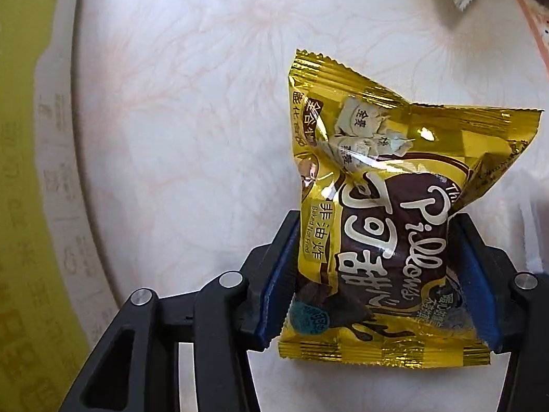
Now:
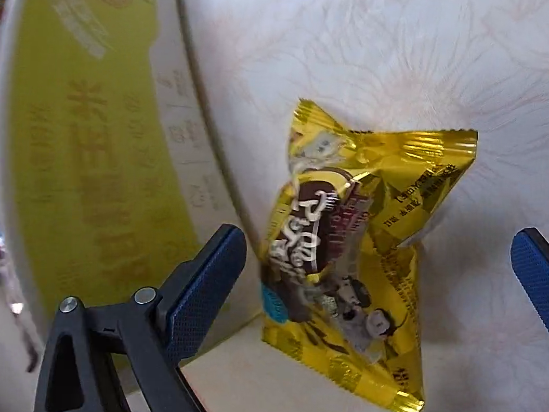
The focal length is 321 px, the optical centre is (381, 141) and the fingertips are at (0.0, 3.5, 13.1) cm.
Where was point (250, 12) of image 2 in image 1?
[148, 49]
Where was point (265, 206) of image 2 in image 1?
[136, 275]
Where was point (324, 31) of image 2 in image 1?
[223, 105]
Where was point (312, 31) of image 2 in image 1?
[210, 100]
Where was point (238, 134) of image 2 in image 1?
[111, 190]
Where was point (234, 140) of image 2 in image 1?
[106, 195]
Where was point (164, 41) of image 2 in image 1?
[53, 54]
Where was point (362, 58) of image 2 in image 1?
[259, 148]
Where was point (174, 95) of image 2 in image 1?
[52, 129]
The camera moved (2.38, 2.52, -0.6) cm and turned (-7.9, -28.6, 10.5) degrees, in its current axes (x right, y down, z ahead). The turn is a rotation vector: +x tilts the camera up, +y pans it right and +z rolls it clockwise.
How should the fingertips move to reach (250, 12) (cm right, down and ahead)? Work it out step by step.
Match in image 1: (148, 49)
Lens distortion: too large to triangulate
Depth ≈ 16.2 cm
Right of the camera ≈ -7.4 cm
Down from the camera ≈ -7.4 cm
Offset = (right, down, depth) - fingertips = (-7.4, -7.4, 16.2) - (0.0, 3.5, 13.1) = (-7.4, -10.9, 3.1) cm
Between the fingers? no
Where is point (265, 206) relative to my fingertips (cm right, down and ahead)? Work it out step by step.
Match in image 1: (136, 275)
Lens distortion: too large to triangulate
Depth ≈ 15.5 cm
Right of the camera ≈ -5.9 cm
Down from the camera ≈ 3.4 cm
Offset = (right, down, depth) - fingertips = (-5.9, 3.4, 15.5) - (0.0, 3.5, 13.1) = (-5.9, -0.1, 2.4) cm
Between the fingers? no
